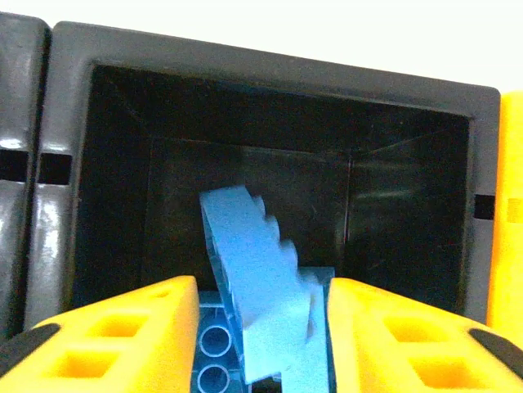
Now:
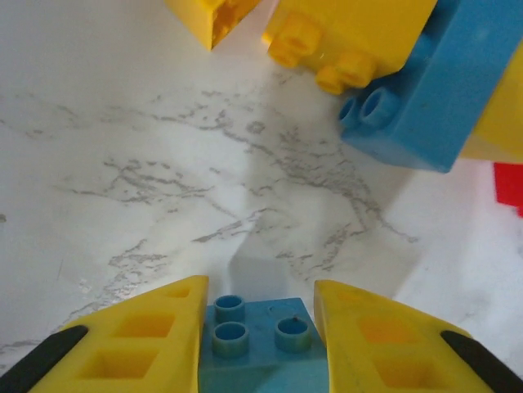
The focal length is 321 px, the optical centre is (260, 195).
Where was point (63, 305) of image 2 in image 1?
out of view
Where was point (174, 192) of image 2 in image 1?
out of view
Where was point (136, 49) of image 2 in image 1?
out of view
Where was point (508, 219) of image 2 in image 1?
out of view
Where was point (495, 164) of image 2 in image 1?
out of view
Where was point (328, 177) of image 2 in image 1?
out of view
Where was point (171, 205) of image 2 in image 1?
out of view
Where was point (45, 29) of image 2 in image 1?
out of view
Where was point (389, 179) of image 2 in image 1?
out of view
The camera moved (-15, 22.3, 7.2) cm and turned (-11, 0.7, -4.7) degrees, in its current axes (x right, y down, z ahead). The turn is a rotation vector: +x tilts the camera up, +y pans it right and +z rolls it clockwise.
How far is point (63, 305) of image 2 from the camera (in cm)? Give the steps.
In image 1: out of view, so can't triangulate
Estimated depth ≈ 10.1 cm
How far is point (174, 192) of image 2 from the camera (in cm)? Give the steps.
In image 1: out of view, so can't triangulate
Estimated depth ≈ 10.1 cm
